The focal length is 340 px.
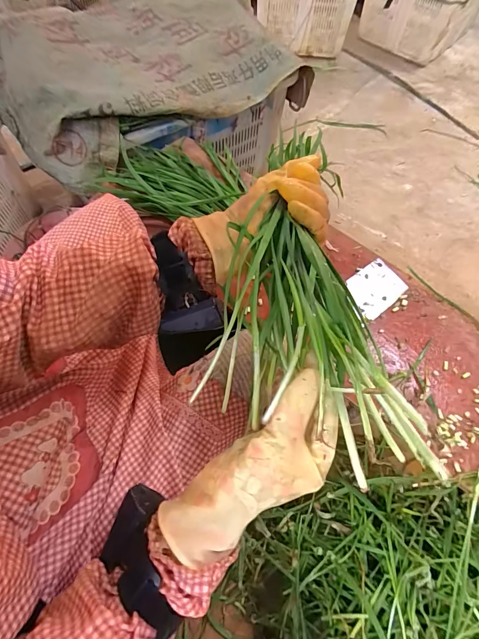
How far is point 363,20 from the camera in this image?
168.1 centimetres

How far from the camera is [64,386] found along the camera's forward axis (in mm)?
366

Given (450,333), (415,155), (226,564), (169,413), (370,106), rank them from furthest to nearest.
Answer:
(370,106) > (415,155) > (450,333) > (169,413) > (226,564)

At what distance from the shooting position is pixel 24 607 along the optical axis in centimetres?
25.3

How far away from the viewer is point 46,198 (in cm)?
125.8

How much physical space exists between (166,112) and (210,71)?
16.7 centimetres

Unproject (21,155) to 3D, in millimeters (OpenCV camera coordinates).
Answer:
(-681, -513, 1063)

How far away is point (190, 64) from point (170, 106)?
14.6 cm

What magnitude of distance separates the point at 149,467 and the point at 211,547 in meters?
0.15

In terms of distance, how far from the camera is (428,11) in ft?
4.82

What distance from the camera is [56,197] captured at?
1263mm

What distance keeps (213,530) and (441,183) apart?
1432 mm

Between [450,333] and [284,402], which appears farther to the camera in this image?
[450,333]

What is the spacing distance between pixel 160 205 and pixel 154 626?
0.61 m

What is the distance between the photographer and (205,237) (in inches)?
12.53

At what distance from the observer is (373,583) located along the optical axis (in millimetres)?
556

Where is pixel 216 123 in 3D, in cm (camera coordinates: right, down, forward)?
(-6.0, -51.8, 89.2)

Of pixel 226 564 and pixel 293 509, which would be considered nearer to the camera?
pixel 226 564

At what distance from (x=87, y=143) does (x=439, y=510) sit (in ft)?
3.31

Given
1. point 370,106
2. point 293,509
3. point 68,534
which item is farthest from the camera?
point 370,106

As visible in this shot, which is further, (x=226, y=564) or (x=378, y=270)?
(x=378, y=270)

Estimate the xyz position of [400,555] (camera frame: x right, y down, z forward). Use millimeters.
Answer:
(266, 387, 563)

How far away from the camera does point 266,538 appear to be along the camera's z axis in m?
0.68
